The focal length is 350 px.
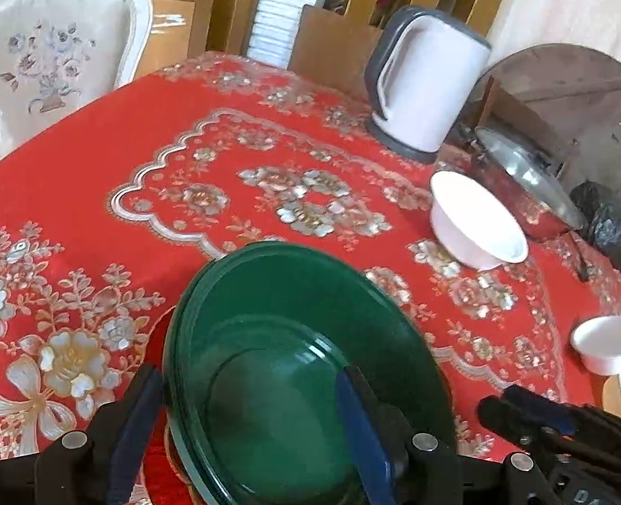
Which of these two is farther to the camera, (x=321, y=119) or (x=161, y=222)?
(x=321, y=119)

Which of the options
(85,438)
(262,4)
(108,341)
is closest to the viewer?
(85,438)

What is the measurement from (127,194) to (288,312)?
0.677ft

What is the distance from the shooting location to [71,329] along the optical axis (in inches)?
7.93

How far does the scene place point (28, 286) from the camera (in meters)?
0.207

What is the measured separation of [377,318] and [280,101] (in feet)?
1.472

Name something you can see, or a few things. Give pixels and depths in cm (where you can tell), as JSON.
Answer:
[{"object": "glass lid", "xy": [522, 183]}, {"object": "small white bowl", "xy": [610, 338]}, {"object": "red floral tablecloth", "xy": [80, 234], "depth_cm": 25.6}, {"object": "large white bowl", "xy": [476, 223], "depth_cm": 45.8}, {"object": "red plate", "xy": [189, 498]}, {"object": "white kettle", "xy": [424, 80], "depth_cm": 47.9}]

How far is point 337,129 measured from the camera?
1.781ft

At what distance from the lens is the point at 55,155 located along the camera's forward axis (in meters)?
0.313

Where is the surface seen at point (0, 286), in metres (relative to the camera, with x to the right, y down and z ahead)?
(-0.238, 0.020, 0.196)

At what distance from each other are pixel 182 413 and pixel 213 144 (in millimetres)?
358

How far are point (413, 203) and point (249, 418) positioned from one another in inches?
14.50

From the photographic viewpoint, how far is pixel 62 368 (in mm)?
181

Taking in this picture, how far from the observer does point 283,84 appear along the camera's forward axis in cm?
62.3

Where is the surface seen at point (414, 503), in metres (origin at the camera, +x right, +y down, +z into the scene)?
(0.027, 0.055, 0.064)

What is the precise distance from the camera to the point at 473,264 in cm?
39.3

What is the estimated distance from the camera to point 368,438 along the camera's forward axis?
0.291ft

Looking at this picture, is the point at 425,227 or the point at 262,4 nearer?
the point at 425,227
